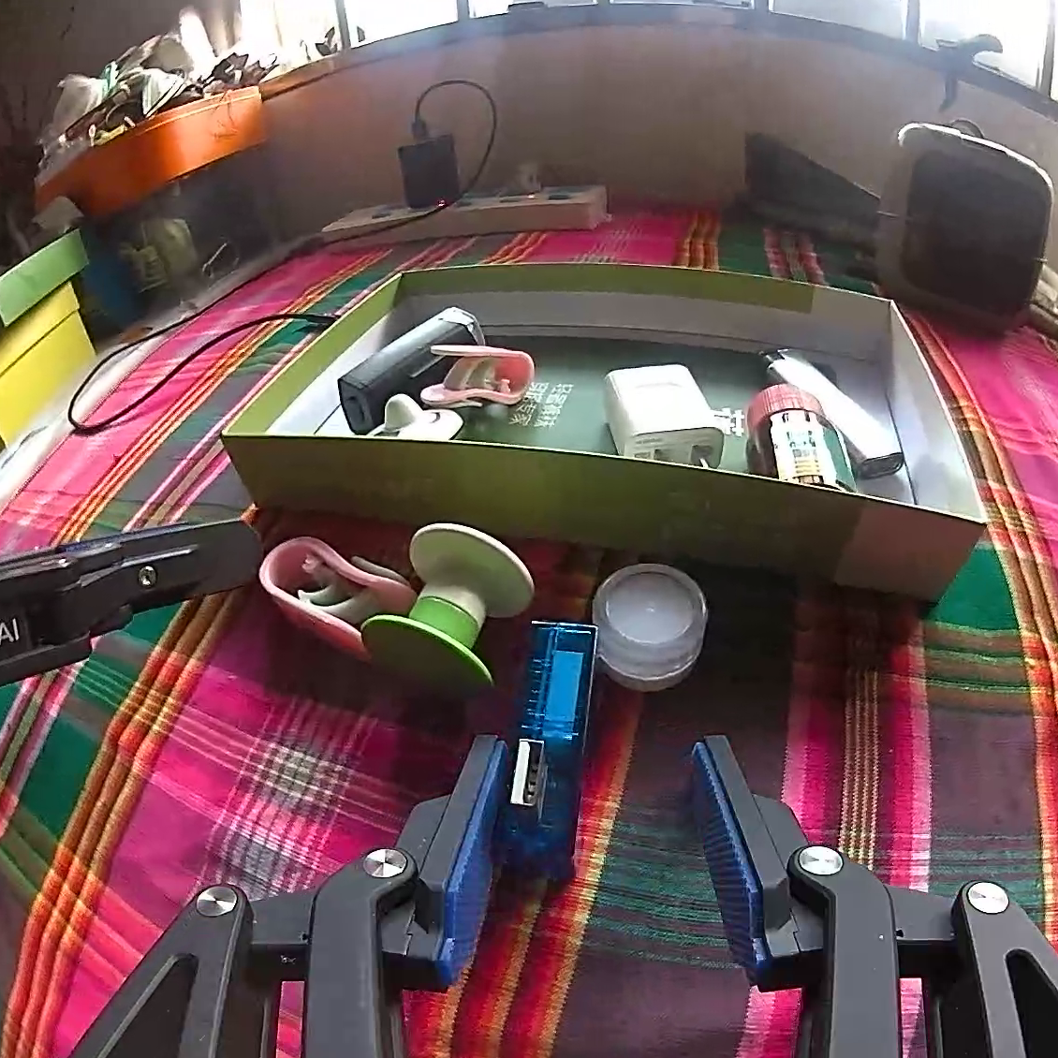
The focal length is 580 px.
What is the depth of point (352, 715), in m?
0.138
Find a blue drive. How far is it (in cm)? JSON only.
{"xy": [538, 814], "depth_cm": 10.3}
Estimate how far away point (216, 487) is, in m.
0.202
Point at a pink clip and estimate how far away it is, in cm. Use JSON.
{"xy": [325, 594], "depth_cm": 14.7}
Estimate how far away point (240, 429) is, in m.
0.170
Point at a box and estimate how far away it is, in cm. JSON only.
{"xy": [913, 526], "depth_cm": 13.3}
